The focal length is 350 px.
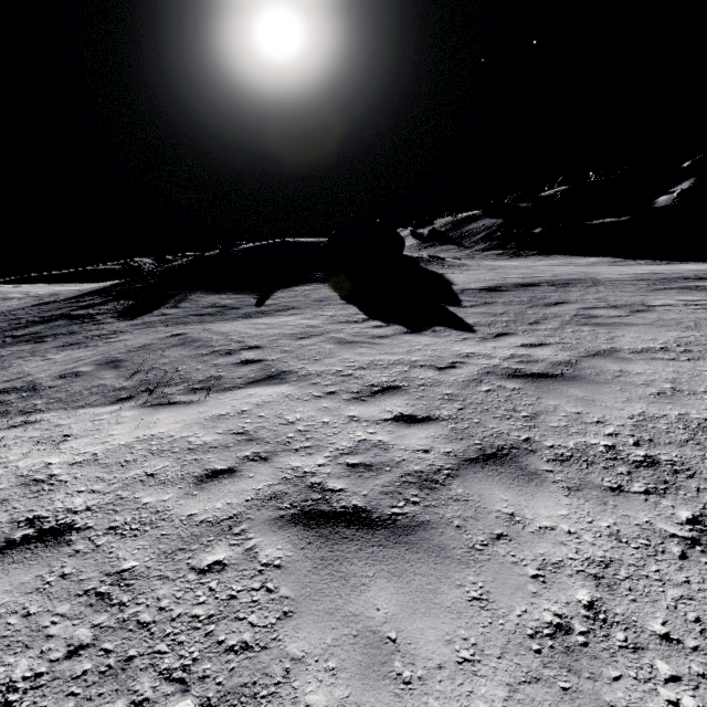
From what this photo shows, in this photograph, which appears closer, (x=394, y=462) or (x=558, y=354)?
(x=394, y=462)

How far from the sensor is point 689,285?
12.1 m

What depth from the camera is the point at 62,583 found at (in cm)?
233

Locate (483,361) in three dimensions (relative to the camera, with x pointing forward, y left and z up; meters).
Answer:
(6.41, -2.35, -0.15)

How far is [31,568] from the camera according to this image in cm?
245

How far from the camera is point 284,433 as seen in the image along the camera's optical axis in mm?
4234

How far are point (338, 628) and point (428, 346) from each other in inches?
247

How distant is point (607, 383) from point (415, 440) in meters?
3.22

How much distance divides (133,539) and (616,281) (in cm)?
1752

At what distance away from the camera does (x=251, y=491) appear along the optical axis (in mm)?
3197

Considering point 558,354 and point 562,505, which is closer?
point 562,505

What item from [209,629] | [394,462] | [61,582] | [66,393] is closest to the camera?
[209,629]

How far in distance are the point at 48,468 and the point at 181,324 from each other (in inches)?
405

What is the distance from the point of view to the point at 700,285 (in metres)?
11.9

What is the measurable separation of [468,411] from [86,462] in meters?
4.44

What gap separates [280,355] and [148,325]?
8639 millimetres

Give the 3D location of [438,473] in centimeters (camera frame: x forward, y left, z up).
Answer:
(337, -81, -114)

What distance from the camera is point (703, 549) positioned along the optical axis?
2414 millimetres

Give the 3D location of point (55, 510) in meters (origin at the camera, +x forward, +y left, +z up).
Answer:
(3.01, 2.54, -1.34)

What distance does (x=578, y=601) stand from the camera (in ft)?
6.92

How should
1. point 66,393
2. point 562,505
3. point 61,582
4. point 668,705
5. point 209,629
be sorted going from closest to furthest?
point 668,705, point 209,629, point 61,582, point 562,505, point 66,393

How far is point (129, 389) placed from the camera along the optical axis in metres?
6.82

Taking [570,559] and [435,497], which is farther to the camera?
[435,497]
